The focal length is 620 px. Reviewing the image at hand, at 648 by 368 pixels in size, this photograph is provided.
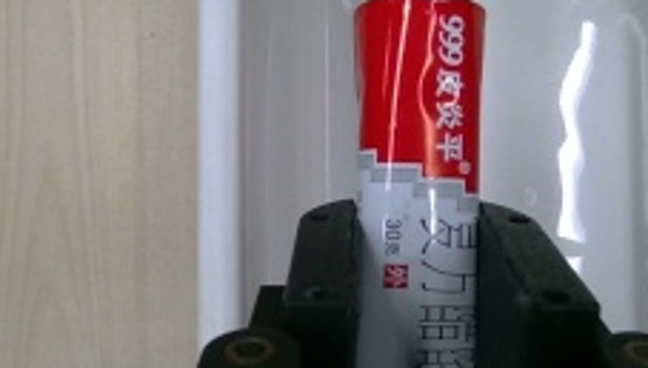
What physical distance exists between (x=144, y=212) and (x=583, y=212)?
168mm

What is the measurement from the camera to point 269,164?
0.237m

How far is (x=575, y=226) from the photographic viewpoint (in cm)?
23.3

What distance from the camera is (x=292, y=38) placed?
240 mm

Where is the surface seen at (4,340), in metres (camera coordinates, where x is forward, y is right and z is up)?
(0.236, -0.120, -0.059)

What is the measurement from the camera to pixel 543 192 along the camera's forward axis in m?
0.234

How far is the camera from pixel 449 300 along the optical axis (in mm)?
80

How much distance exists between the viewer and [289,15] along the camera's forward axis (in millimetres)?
241

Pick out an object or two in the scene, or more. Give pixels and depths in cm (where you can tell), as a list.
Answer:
- red-and-white tube (418, 149)
- ointment tube (418, 221): 8.1 cm

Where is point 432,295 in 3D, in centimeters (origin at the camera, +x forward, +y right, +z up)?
(8.0, 1.4, -1.5)

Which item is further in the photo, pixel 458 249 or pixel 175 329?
pixel 175 329

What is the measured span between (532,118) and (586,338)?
0.600 ft

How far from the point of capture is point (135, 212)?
9.36 inches

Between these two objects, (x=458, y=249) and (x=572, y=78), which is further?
(x=572, y=78)

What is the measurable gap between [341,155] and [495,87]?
65 mm

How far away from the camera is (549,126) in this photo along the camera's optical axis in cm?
23.6

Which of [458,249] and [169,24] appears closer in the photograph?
[458,249]

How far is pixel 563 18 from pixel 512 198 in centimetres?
7.3
